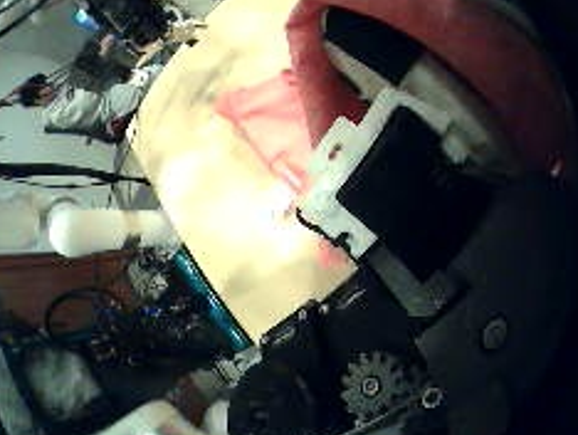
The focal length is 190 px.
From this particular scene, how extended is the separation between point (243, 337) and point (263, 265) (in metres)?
0.222

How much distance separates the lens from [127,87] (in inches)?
27.48

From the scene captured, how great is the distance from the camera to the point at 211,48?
368 mm

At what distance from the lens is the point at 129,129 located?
47.9cm

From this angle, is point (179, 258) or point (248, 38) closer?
point (248, 38)

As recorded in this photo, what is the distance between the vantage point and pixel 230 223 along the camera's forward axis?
0.356 metres

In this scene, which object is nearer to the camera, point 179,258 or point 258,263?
point 258,263

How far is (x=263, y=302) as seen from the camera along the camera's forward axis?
33.9 centimetres

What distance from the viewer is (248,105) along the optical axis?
0.282 meters

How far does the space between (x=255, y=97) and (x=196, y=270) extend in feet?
1.425

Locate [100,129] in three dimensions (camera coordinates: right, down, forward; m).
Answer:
(-1.319, -0.634, 0.796)

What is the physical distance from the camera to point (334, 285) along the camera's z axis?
0.995ft

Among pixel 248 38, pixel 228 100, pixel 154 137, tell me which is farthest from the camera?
pixel 154 137

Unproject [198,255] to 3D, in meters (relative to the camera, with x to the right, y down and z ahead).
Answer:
(-0.198, 0.089, 0.381)

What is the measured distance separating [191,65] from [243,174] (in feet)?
1.340

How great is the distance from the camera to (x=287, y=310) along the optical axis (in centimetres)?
32.5

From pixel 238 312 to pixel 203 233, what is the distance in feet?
0.606

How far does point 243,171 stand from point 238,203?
6.4cm

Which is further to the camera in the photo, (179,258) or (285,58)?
(179,258)

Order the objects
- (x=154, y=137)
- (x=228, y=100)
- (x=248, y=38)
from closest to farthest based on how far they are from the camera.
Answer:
(x=228, y=100) → (x=248, y=38) → (x=154, y=137)

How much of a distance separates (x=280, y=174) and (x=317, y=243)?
12.7 centimetres

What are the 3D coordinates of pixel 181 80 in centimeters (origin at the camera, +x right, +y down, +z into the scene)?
(-29.5, -40.8, 39.9)

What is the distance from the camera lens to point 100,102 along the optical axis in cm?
65.2
